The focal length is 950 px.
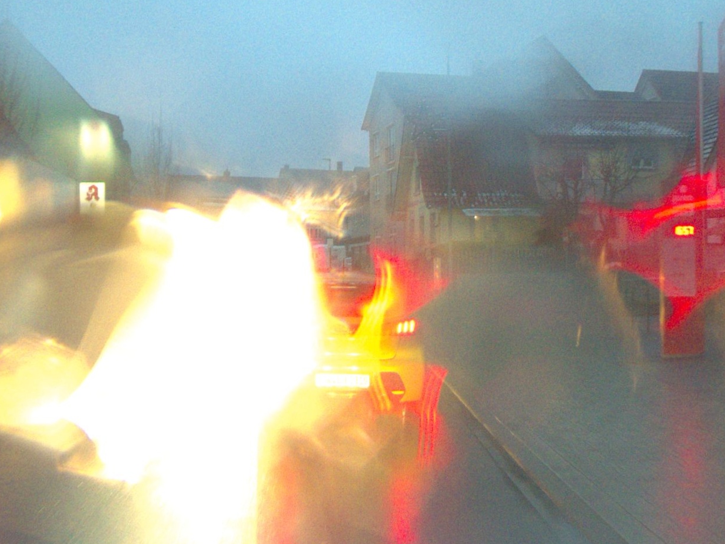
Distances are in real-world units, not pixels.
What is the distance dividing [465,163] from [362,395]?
118ft

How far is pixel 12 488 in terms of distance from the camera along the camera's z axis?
258 inches

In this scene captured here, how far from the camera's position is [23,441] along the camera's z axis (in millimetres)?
8223

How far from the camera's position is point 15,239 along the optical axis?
3094 cm

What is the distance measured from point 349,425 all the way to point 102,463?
2.37 m

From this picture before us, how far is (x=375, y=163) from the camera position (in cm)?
6286

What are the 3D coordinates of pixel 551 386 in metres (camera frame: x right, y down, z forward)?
(2.35, 1.35, 11.87)

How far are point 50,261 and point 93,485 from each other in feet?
96.7

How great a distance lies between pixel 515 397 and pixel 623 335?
786 cm

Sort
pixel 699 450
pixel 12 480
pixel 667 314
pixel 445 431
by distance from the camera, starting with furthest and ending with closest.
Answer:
1. pixel 667 314
2. pixel 445 431
3. pixel 699 450
4. pixel 12 480

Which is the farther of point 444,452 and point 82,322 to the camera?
point 82,322

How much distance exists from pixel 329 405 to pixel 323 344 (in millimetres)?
542

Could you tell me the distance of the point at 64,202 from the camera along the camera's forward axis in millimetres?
36025

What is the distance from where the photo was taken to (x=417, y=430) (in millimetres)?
8818

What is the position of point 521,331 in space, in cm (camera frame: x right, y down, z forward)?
(333, 119, 1999)

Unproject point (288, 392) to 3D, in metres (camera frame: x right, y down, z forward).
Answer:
(-0.69, 1.05, 8.73)

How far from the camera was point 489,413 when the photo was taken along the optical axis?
9.67 metres

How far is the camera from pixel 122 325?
2446 cm

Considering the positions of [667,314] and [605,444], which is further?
[667,314]

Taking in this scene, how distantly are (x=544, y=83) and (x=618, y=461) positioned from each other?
4972 centimetres

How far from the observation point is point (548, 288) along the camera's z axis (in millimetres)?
26697

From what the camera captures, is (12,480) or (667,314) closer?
(12,480)

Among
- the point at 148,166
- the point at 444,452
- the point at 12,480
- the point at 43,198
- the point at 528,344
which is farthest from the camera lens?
the point at 148,166
